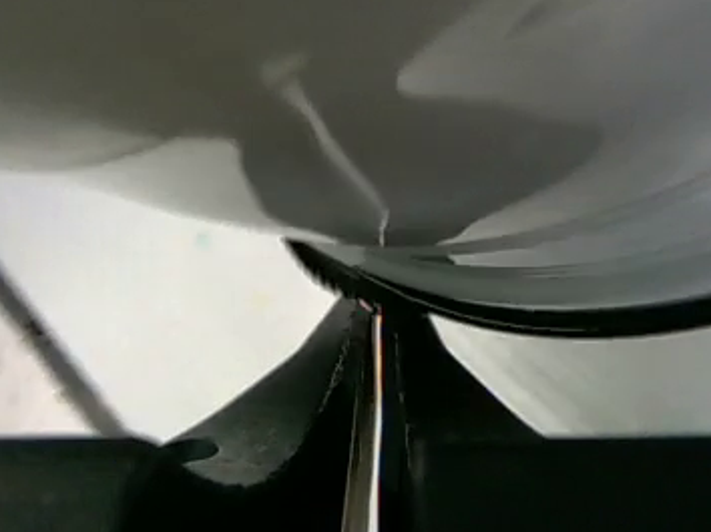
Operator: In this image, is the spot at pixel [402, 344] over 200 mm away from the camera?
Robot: no
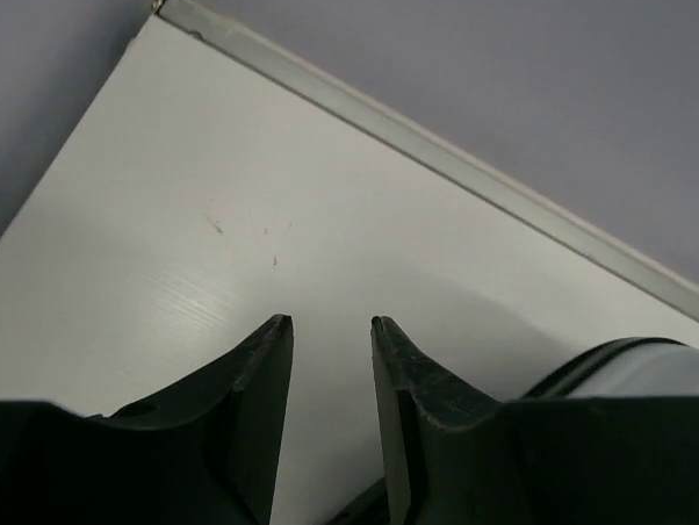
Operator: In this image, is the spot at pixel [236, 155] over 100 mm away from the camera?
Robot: yes
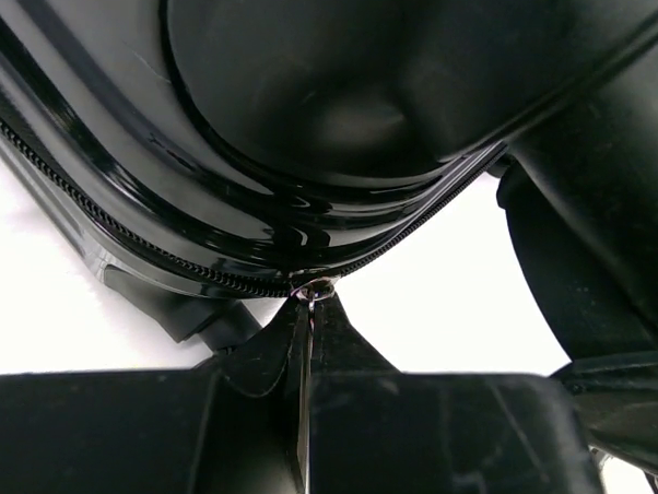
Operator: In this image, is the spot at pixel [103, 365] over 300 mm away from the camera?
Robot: no
